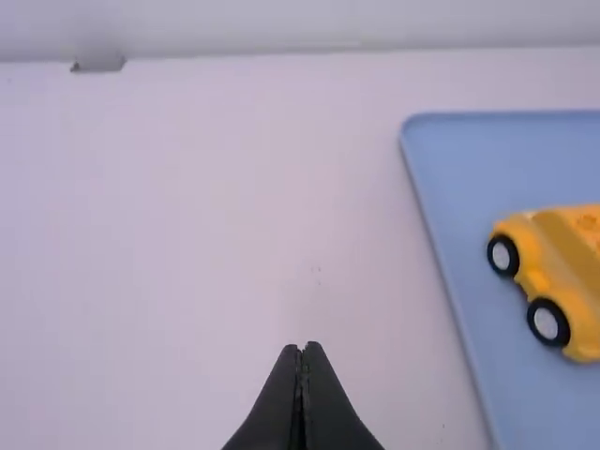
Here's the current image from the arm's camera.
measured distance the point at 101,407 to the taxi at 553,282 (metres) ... 0.265
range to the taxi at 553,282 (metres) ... 0.213
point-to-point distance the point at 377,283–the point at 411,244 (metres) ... 0.044
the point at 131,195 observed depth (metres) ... 0.307
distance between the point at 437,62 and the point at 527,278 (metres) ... 0.331
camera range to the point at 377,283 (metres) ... 0.247
